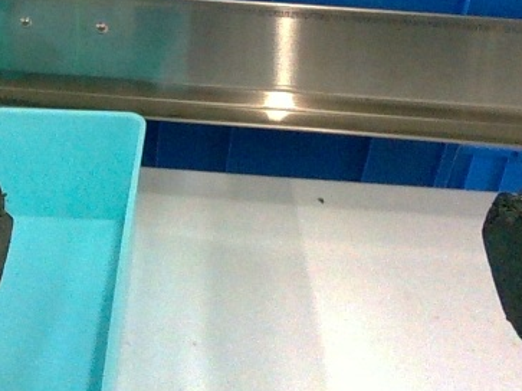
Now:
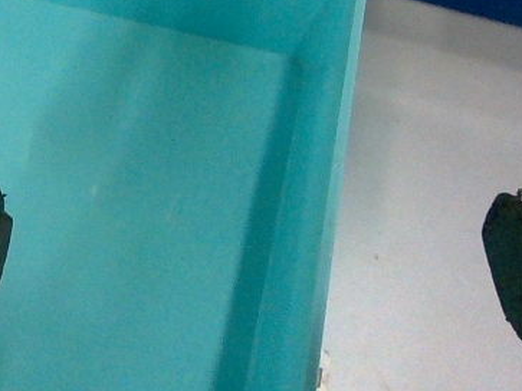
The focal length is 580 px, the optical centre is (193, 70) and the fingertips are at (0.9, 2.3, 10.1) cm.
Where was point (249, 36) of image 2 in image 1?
[84, 210]
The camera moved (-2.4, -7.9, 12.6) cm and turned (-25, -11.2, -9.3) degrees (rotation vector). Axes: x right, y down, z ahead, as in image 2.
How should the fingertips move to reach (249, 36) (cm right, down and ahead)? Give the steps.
Match in image 1: (84, 210)
Lens distortion: small
Corrected for the turn = (84, 210) rotated by (25, 11.2, 9.3) degrees = (200, -57)
Disparity in y = -57 − 36 = -93 px
Pixels from centre = -57 − 70 = -127 px
Depth = (focal length × move down − pixels from centre × move ahead) / disparity = (580 × (-7.9) − (-127) × 12.6) / (-93) = (-4582 − (-1600.2)) / (-93) = -2981.8 / (-93) = 32.1 cm
Right of the camera = (x − centre x) × depth / focal length = (249 − 193) × 32.1 / 580 = 3.1 cm
Down from the camera = (y − centre y) × depth / focal length = (36 − 70) × 32.1 / 580 = -1.9 cm
Offset = (right, down, depth) − fingertips = (3.1, -1.9, 32.1) − (0.9, 2.3, 10.1) = (2.2, -4.2, 22.0) cm
If I closed now, would that point be between the fingertips? no
